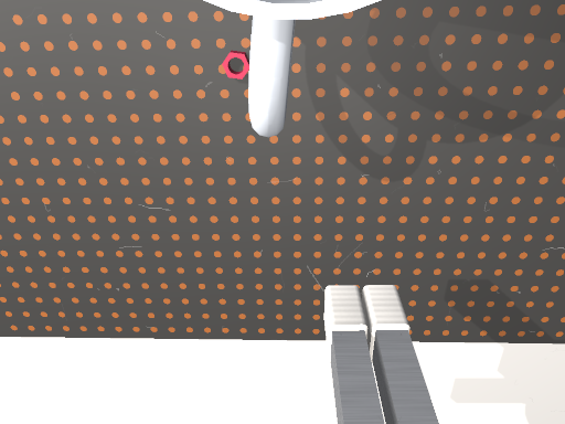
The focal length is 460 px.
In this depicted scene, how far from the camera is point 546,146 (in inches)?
7.67

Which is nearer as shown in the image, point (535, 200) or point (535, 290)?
point (535, 200)

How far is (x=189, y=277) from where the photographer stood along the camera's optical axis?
23.5cm

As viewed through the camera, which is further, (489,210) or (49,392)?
(49,392)

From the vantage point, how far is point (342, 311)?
11.6cm

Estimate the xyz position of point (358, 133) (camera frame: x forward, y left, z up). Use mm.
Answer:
(195, -32, 34)

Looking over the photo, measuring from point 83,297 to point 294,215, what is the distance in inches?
4.84

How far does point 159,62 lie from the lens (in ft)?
0.61

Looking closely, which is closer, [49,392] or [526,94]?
[526,94]

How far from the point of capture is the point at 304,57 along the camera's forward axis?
18.2cm

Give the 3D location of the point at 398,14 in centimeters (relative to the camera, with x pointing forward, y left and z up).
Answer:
(17.3, -4.4, 7.4)

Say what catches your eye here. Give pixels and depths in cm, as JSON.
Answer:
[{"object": "nut", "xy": [228, 67], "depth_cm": 18.1}]

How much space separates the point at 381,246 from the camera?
0.22 meters

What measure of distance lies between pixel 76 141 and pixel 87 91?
0.02m

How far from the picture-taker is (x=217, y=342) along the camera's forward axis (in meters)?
0.26

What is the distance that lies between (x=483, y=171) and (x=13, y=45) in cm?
20.3

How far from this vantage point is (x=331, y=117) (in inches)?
7.58

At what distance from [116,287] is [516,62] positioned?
212mm
